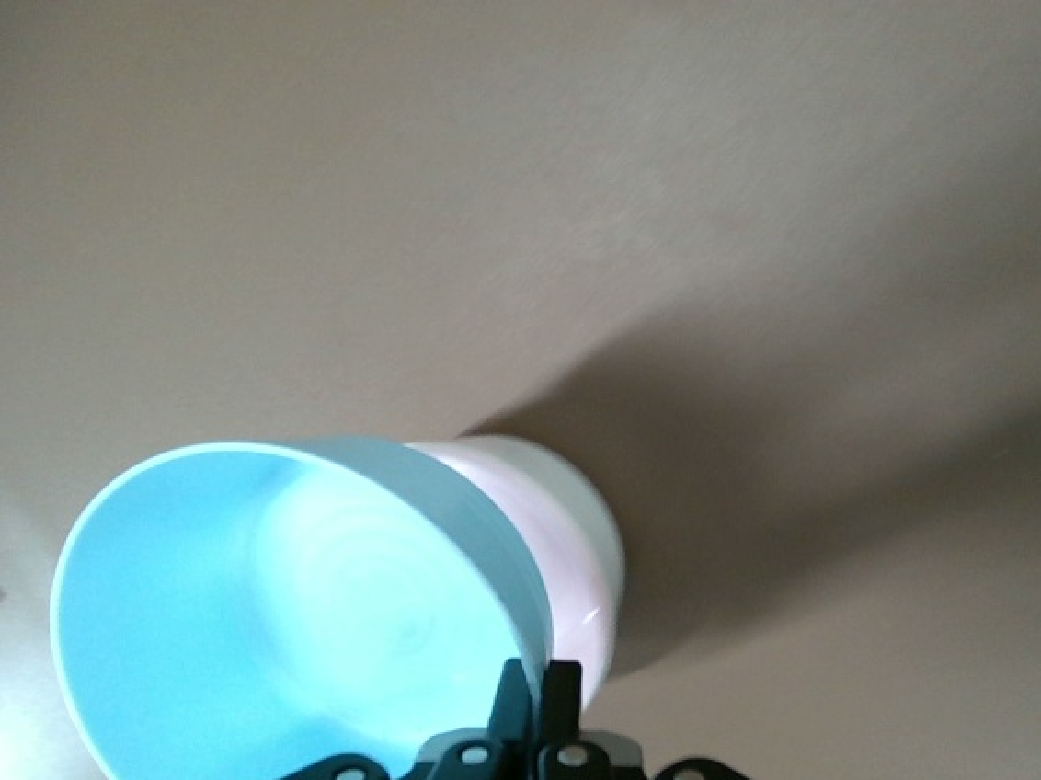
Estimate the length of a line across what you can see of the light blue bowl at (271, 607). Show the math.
Real span ≈ 11.0 cm
Edges: (57, 667), (531, 554)
Span in the image = √((531 - 57)² + (667 - 554)²) = 487 px
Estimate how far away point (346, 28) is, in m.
0.26
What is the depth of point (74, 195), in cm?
33.4
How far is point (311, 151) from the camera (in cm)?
27.9
